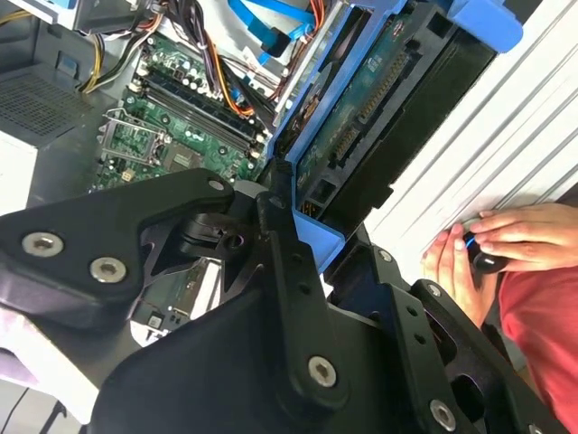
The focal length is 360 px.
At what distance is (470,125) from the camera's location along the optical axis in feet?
1.397

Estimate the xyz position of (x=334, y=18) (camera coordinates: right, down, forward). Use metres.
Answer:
(0.032, -0.135, 0.245)

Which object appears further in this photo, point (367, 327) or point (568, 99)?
point (568, 99)

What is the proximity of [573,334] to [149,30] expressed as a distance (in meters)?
0.790

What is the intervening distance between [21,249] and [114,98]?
41.8 centimetres

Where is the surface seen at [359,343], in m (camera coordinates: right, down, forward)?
(0.017, 0.029, 0.082)

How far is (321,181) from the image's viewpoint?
12.0 cm

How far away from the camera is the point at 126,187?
87mm

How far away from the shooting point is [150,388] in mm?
55

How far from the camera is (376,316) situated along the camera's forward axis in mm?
97

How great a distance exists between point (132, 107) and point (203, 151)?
0.094 m

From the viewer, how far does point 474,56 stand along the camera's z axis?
92mm

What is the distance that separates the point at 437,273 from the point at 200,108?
0.383 meters

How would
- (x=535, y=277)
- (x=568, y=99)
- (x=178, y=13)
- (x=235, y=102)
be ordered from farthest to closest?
1. (x=535, y=277)
2. (x=568, y=99)
3. (x=235, y=102)
4. (x=178, y=13)

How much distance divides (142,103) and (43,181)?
138mm

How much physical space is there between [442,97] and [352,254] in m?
0.060

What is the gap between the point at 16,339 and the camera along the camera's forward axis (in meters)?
0.063

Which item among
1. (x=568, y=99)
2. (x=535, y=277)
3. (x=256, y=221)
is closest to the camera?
(x=256, y=221)

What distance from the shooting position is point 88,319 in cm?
6.2

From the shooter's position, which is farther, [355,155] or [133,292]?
[355,155]

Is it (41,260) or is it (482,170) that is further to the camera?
(482,170)

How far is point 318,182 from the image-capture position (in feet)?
0.396

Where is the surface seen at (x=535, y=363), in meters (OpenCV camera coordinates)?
(0.498, 0.298, 0.711)
